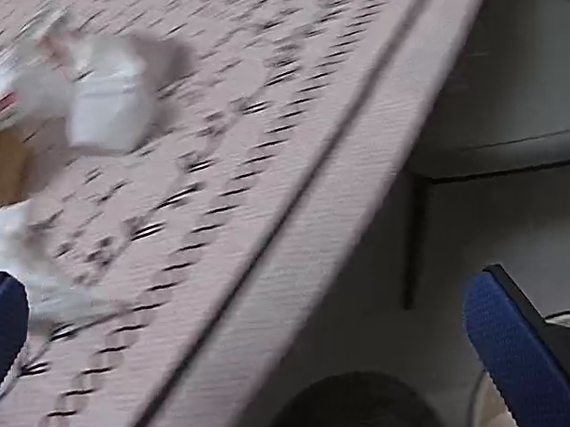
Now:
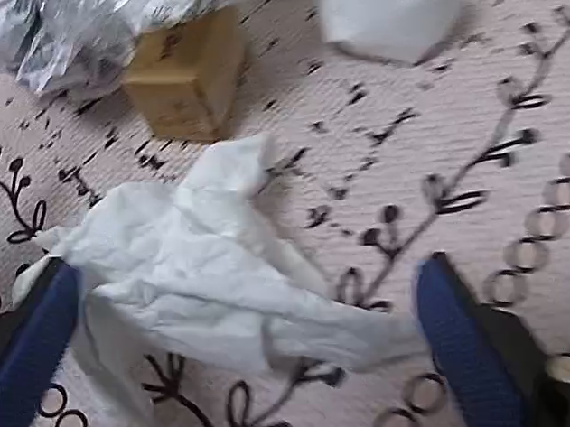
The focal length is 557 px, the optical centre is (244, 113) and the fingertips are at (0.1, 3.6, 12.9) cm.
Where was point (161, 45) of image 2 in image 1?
out of view
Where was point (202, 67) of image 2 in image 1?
out of view
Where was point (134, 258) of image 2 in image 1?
out of view
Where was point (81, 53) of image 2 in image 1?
out of view
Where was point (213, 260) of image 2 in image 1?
out of view
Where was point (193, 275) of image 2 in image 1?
out of view
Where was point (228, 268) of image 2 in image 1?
out of view
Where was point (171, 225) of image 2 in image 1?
out of view
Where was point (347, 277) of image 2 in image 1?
[79, 279]
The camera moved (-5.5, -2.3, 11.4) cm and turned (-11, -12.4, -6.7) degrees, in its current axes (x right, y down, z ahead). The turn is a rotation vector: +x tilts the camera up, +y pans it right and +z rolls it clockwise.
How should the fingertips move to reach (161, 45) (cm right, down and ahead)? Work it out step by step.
Same point in image 1: out of view, so can't triangulate
Estimated depth ~ 17.7 cm
Right of the camera = (x - centre x) * depth / focal length = (161 - 244) * 17.7 / 557 = -2.6 cm
Down from the camera = (y - centre y) * depth / focal length = (45 - 113) * 17.7 / 557 = -2.2 cm
Offset = (right, down, depth) - fingertips = (-2.6, -2.2, 17.7) - (0.1, 3.6, 12.9) = (-2.7, -5.8, 4.8) cm
Between the fingers? no
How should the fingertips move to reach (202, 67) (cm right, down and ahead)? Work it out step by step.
Same point in image 1: out of view, so can't triangulate
Estimated depth ~ 17.0 cm
Right of the camera = (x - centre x) * depth / focal length = (202 - 244) * 17.0 / 557 = -1.3 cm
Down from the camera = (y - centre y) * depth / focal length = (67 - 113) * 17.0 / 557 = -1.4 cm
Offset = (right, down, depth) - fingertips = (-1.3, -1.4, 17.0) - (0.1, 3.6, 12.9) = (-1.4, -5.0, 4.1) cm
Between the fingers? no
